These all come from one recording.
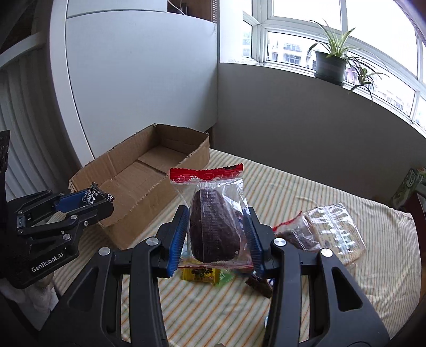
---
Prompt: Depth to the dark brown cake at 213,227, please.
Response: 9.2 centimeters

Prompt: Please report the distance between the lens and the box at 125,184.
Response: 29.6 centimeters

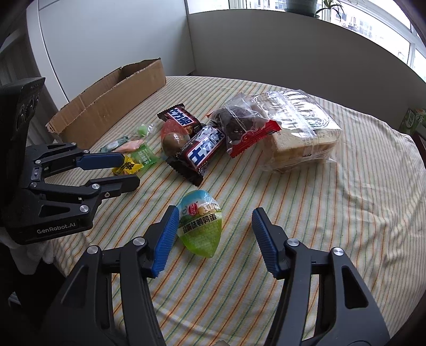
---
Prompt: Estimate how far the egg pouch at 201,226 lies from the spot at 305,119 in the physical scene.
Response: 13.8 centimeters

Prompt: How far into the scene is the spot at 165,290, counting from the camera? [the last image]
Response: 9.5 centimeters

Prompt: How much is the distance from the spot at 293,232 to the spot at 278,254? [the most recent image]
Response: 5.8 centimeters

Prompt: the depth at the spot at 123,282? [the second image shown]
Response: 4.6 centimeters

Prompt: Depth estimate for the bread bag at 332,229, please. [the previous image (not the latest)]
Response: 17.6 centimeters

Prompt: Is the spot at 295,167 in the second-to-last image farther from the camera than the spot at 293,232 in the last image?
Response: Yes

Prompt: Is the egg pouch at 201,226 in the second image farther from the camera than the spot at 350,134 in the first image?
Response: No

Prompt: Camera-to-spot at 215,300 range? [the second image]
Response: 8.9 centimeters

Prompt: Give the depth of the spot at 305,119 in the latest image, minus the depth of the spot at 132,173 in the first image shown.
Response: -18.0 centimeters

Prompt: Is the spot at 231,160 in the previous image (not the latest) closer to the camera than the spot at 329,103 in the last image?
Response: No

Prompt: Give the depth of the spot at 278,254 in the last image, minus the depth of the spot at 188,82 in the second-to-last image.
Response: -47.0 centimeters

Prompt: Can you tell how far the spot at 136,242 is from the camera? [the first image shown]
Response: 20.4 centimeters

